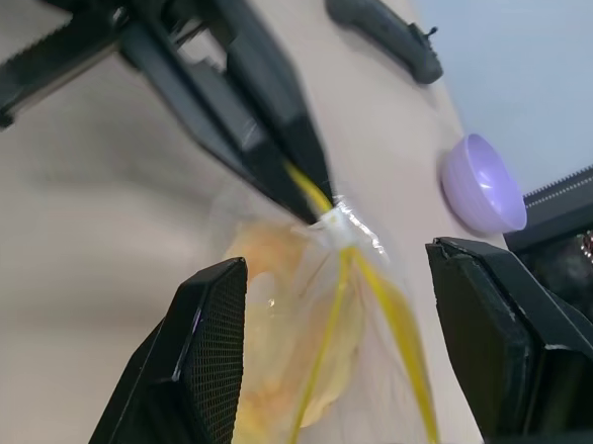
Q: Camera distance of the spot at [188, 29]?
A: 5.0 in
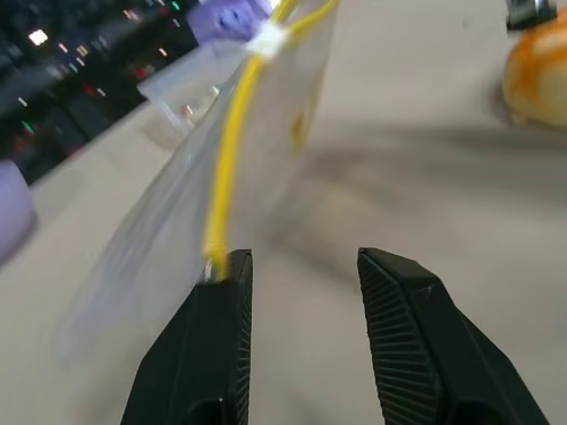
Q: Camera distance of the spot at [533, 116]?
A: 9.2 in
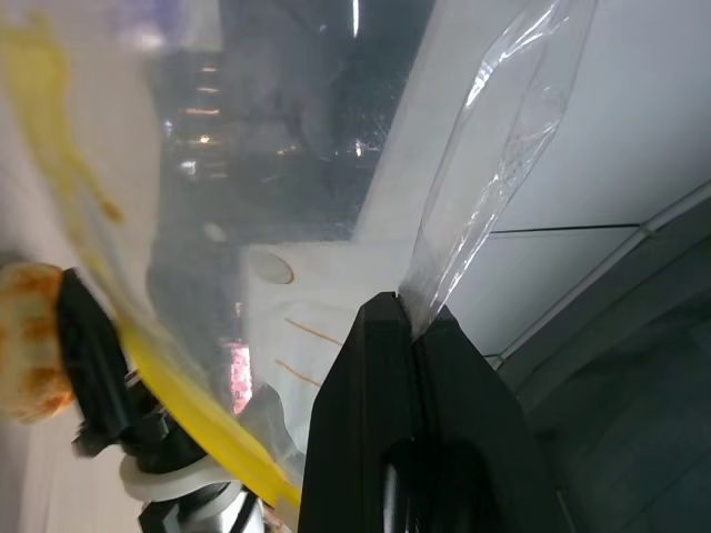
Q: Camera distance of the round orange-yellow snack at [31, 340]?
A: 9.0 in
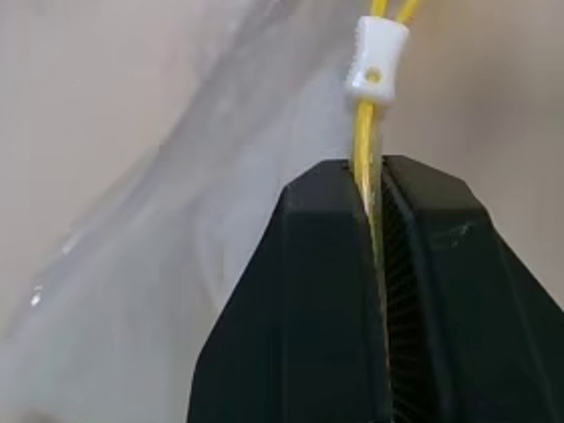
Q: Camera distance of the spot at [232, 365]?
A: 2.6 in
